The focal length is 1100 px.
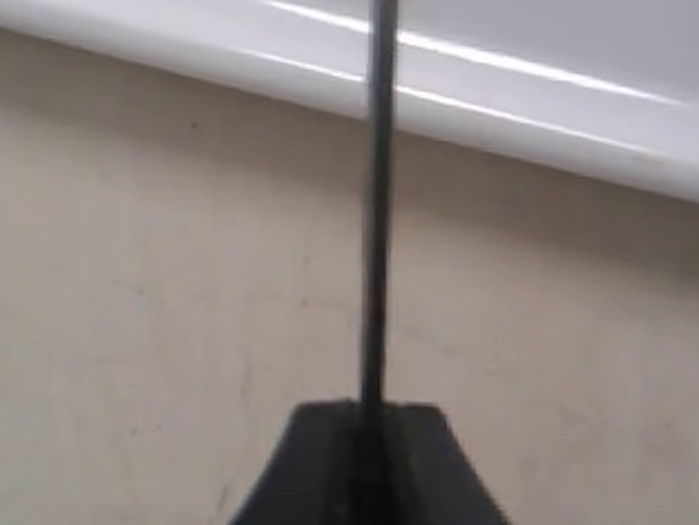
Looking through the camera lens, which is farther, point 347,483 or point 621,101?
point 621,101

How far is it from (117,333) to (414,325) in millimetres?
52

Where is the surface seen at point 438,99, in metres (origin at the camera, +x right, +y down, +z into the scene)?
(0.015, -0.028, 0.184)

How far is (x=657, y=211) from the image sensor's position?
0.617 feet

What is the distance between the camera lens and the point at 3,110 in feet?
0.643

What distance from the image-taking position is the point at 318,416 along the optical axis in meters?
0.112

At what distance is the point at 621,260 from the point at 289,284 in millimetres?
58

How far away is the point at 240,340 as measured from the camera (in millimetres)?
193

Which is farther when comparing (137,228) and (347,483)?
(137,228)

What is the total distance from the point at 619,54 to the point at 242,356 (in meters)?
0.084

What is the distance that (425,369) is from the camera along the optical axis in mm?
190

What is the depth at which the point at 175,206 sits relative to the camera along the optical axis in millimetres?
194

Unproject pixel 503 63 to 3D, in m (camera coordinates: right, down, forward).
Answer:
(0.027, -0.035, 0.189)

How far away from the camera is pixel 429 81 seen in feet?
0.609

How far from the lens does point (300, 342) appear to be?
0.630 ft

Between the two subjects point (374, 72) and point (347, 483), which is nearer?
point (347, 483)

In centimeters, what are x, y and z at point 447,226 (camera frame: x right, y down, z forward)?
(1.7, -0.6, 19.0)

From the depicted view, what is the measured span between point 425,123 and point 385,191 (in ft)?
0.048

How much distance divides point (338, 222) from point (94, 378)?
0.165 feet

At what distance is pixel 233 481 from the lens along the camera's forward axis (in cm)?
19.2
